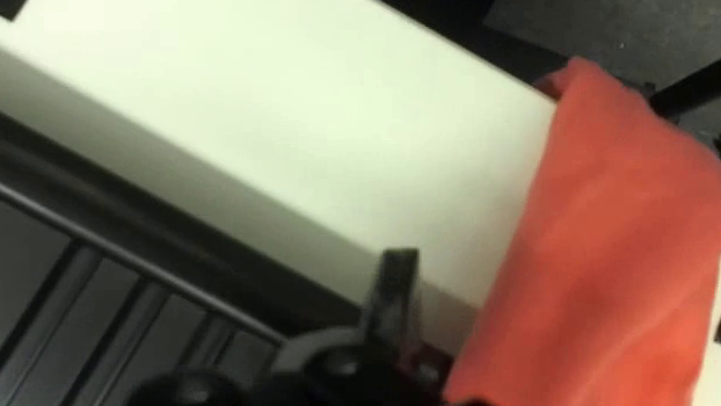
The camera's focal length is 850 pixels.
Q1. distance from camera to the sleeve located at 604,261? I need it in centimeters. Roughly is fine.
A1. roughly 20 cm

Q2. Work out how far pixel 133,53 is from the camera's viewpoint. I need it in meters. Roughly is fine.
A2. roughly 0.21 m

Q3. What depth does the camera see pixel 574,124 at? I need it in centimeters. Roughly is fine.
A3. roughly 21 cm

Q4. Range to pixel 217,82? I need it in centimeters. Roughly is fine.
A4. roughly 21 cm

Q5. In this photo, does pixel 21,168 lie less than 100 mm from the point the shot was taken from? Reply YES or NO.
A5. NO

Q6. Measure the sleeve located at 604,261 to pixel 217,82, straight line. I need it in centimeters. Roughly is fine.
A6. roughly 10 cm

